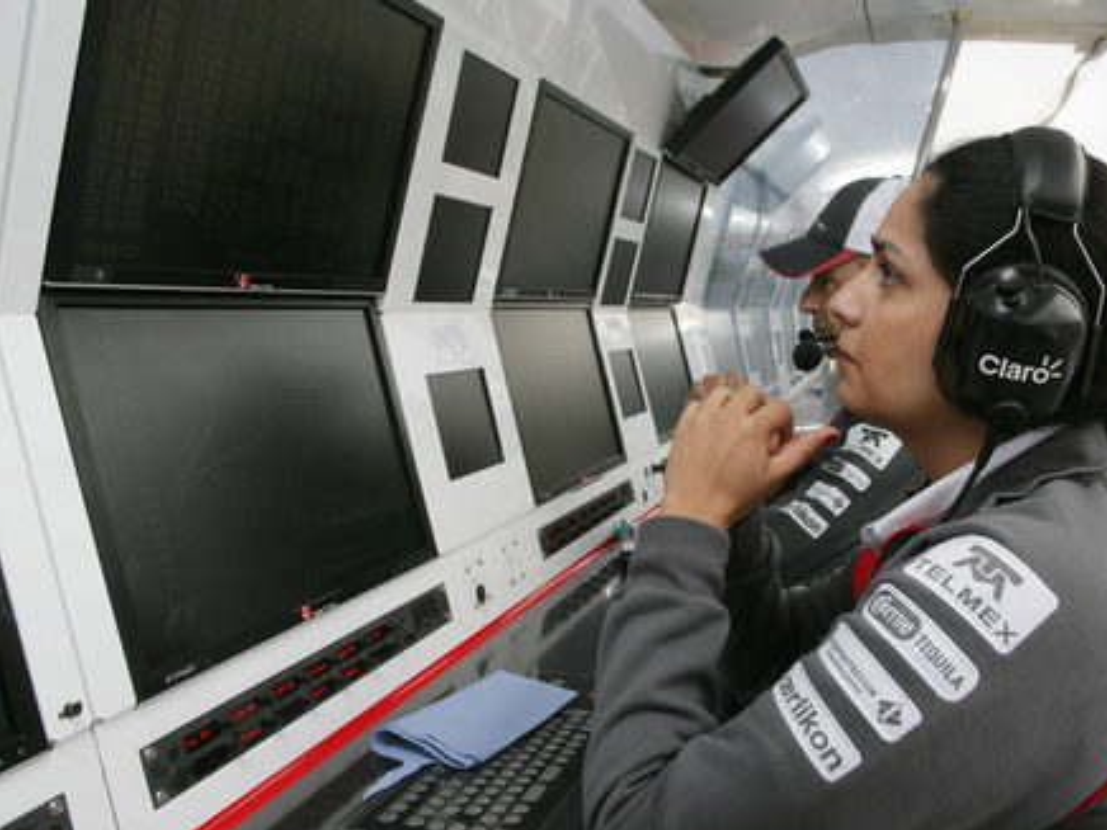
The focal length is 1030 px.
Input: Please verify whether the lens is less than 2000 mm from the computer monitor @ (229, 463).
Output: yes
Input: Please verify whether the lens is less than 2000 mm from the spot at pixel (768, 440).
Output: yes
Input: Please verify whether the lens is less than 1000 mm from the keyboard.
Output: yes
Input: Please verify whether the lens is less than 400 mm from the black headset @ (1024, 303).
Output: no
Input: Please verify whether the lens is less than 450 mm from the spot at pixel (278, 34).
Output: no
